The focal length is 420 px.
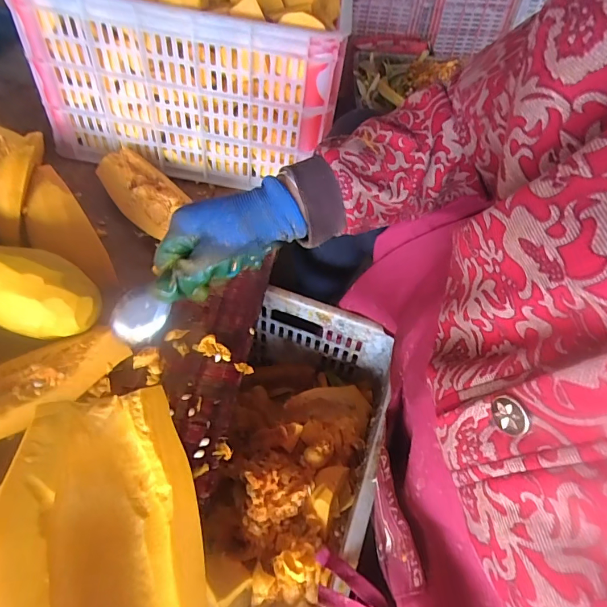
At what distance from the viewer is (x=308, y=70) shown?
584 millimetres

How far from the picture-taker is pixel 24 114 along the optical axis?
838mm

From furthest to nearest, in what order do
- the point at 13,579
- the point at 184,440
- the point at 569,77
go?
the point at 184,440 > the point at 13,579 > the point at 569,77

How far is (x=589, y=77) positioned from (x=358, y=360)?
0.561 m

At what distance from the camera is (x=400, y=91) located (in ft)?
3.726

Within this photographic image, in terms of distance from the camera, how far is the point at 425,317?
395 millimetres

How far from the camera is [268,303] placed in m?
0.672

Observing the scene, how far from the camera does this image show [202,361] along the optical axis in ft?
1.738

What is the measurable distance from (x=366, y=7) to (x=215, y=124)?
44.22 inches

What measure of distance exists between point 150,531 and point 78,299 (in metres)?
0.283

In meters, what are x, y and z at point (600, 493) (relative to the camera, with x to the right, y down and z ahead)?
(0.103, 0.065, 0.152)

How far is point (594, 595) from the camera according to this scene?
158 millimetres

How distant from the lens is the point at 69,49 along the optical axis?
605 millimetres

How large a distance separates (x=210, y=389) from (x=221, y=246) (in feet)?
0.764

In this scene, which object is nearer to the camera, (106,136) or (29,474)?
(29,474)

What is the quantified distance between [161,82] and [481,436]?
2.189ft

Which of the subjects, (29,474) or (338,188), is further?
(338,188)

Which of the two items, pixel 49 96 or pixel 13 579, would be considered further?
pixel 49 96

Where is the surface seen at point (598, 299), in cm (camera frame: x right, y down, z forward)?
(10.3, -0.2, 15.0)

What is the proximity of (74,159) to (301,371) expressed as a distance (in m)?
0.565

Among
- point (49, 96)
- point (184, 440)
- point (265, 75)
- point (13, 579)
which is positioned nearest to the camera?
point (13, 579)

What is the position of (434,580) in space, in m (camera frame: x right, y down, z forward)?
(0.095, 0.201, 0.320)

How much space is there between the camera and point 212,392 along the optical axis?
0.503m
